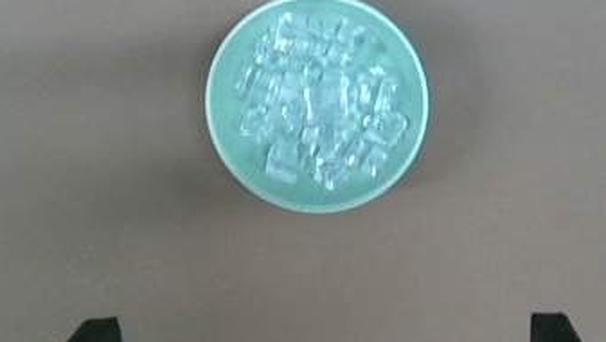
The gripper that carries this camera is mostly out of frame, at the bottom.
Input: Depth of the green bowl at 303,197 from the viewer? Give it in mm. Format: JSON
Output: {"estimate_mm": 441}
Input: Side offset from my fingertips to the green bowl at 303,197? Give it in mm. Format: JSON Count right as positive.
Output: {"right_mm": -31}
